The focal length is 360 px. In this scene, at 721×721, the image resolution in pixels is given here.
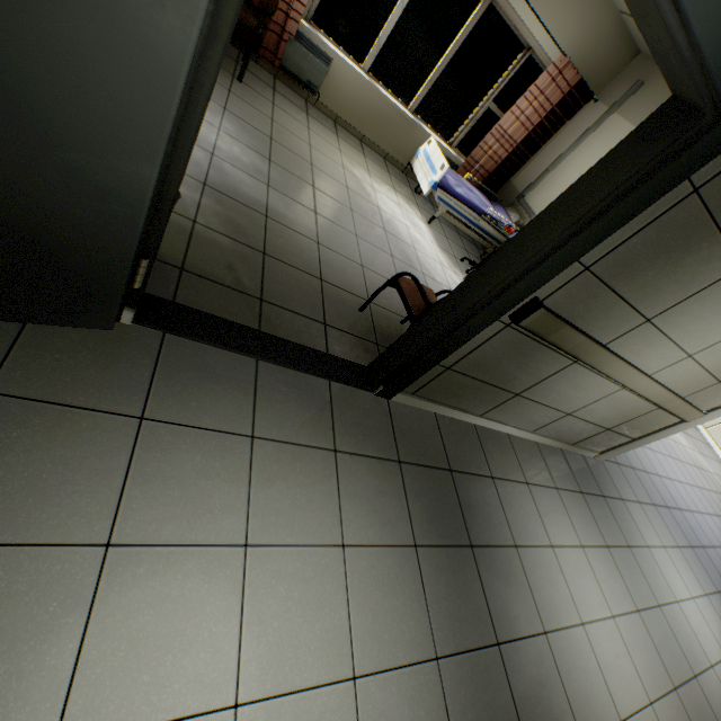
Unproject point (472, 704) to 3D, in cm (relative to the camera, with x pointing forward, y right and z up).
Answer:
(175, 54, -167)

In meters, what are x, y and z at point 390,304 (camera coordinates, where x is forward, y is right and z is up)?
(3.46, 0.29, 0.53)

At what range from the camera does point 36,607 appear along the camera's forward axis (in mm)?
1092

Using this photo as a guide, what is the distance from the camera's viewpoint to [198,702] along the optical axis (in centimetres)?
119

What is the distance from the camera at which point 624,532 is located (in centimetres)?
378

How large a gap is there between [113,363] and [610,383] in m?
3.40

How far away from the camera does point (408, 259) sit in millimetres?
4336

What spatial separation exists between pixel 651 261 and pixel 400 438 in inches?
68.5

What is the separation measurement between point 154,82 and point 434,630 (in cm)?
247

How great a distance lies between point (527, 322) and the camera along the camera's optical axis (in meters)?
2.08

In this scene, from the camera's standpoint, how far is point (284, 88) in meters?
5.07

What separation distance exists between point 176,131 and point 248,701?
1.92m

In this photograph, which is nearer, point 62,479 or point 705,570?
point 62,479

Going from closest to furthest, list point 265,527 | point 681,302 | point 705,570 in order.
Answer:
point 265,527, point 681,302, point 705,570

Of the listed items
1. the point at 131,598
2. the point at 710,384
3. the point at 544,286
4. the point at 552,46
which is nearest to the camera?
the point at 131,598

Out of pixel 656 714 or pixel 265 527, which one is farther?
pixel 656 714

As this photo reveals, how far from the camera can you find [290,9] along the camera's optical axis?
4.44 metres

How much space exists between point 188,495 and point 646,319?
2763 millimetres

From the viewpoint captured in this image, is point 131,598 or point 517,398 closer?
point 131,598

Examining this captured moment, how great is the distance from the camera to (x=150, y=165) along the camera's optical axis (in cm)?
112

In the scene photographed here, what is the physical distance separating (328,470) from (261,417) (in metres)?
0.47

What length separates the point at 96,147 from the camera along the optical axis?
1.03 metres

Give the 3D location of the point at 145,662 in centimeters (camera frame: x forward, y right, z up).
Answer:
(117, -69, -98)
